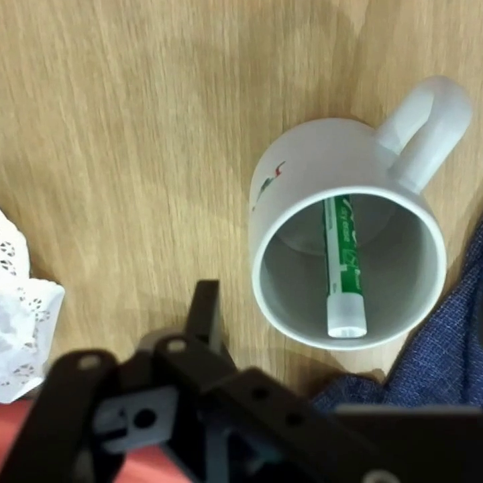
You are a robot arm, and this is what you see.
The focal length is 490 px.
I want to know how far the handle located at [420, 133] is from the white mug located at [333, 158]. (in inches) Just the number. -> 1.5
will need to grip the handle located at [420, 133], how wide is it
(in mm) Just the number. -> 49
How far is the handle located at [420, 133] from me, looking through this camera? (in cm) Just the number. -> 21.4
